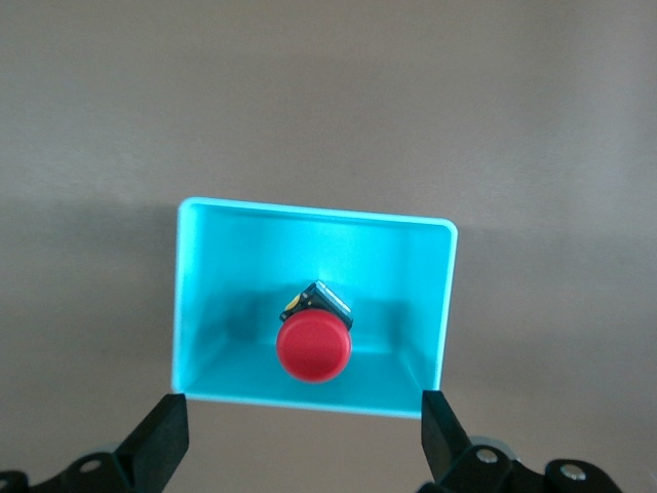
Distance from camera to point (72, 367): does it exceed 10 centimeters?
yes
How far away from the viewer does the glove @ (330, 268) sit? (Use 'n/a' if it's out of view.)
n/a
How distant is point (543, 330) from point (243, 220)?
approximately 22.4 centimeters
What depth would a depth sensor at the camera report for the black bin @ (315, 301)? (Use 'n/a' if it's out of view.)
n/a
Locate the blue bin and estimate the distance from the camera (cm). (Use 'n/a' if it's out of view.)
(200, 309), 23.5 centimeters
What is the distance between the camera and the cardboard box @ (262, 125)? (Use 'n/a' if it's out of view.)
n/a
